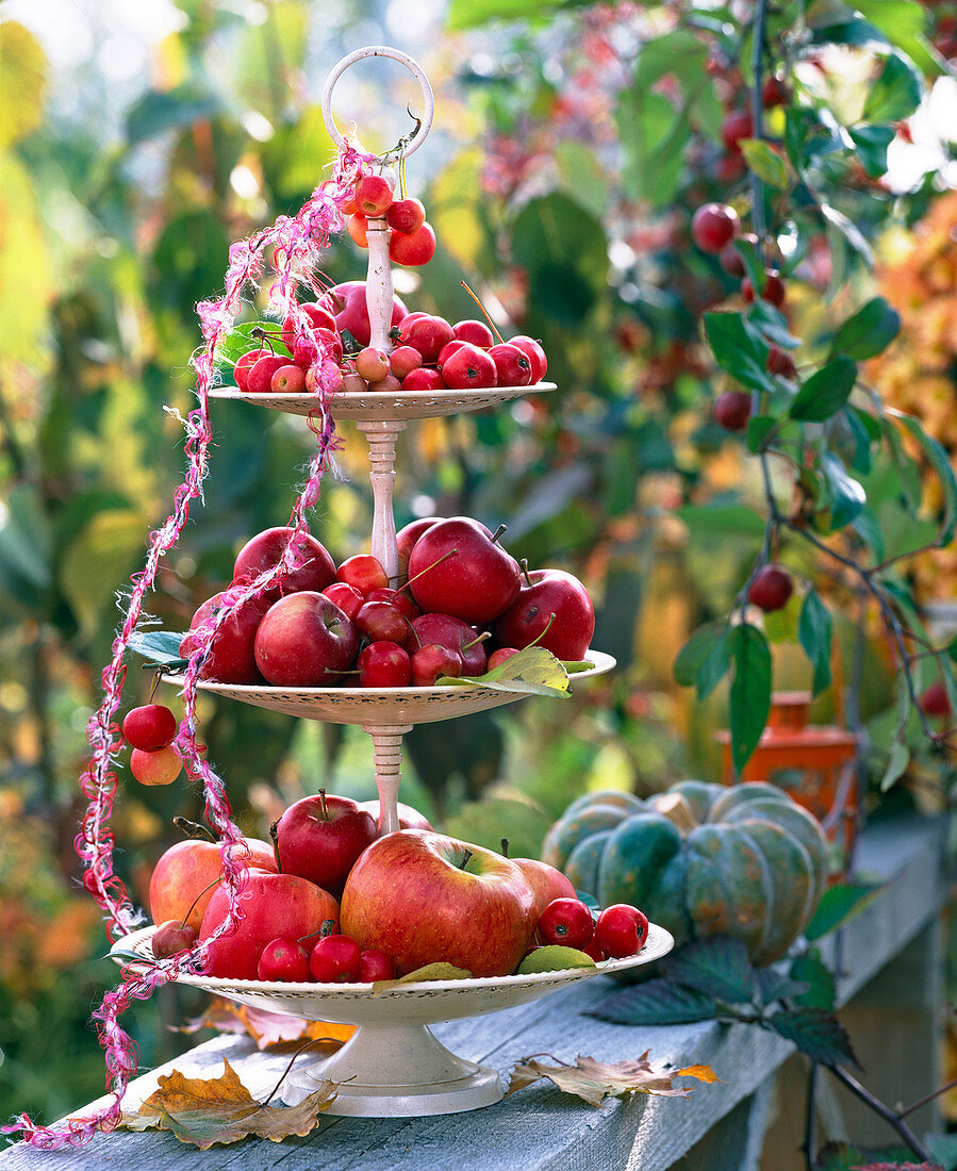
Along the camera's viewing axis, the red apple at column 440, row 904 is 981 millimetres out.
The z-distance from the camera to the middle tier plate at column 381, row 701 is 965 millimetres.
Measured in 3D, the distance from the white scalloped plate rim at column 415, row 988 to the top tier plate at column 388, row 402 is 263 millimetres.
Seen from the camera, pixel column 677, row 990 lies at a depth of 1229 millimetres.
A straight line from the white metal tiered stand at column 394, row 1013 to the middle tier plate at column 381, row 701 would be 151 millimetres long.
